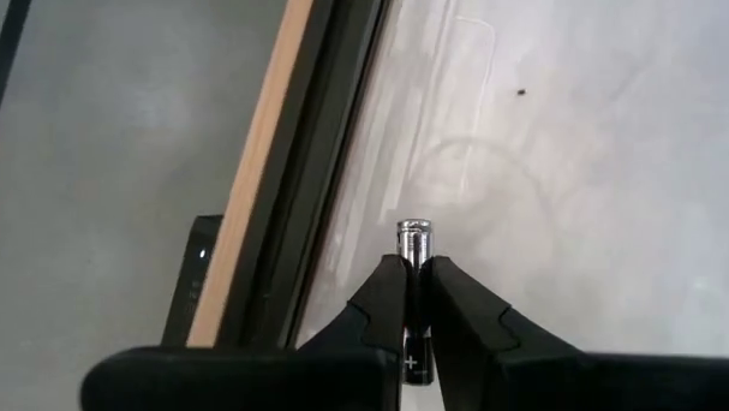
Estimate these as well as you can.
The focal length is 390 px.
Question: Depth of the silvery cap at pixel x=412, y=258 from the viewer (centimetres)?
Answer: 9.8 cm

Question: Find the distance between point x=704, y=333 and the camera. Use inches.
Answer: 4.6 in

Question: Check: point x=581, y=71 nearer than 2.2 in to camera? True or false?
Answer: False

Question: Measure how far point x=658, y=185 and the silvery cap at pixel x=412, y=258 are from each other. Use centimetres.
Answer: 8.7 cm

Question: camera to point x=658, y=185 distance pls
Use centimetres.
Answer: 12.1 cm

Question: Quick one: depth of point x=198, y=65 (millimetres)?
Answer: 1081 mm

